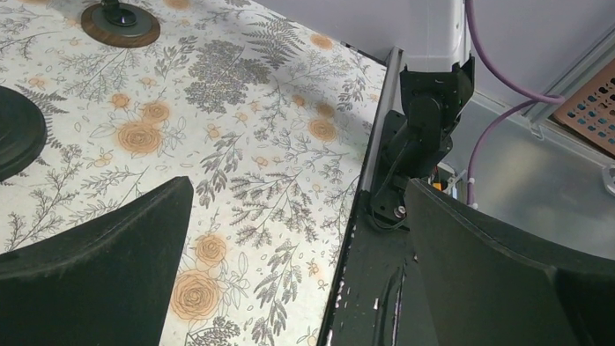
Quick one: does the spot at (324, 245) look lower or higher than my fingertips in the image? lower
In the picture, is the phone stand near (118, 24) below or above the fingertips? above
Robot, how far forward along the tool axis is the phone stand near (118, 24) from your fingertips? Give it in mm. 335
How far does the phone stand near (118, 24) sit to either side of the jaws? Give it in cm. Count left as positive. 23.5
